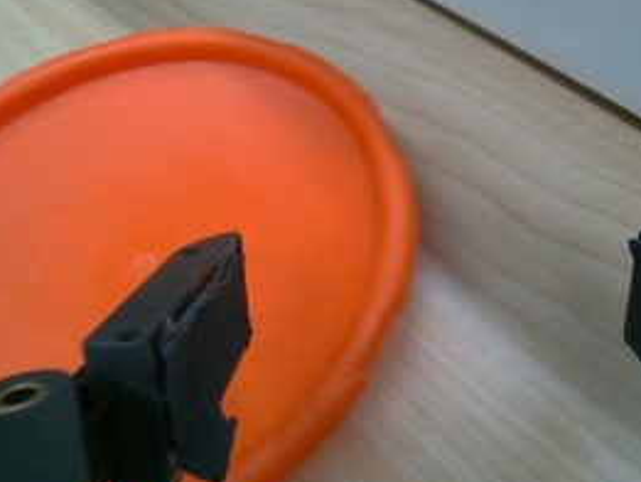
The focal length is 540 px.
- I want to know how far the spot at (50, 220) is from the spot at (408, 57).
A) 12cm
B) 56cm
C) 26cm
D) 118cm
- A)
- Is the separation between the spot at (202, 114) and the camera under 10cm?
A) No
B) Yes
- A)
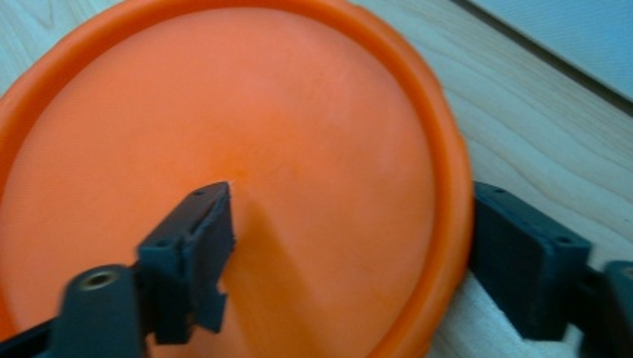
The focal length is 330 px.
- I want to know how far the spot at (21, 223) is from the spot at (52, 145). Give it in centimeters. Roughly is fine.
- 3cm
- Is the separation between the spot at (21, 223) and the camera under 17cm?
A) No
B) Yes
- B)
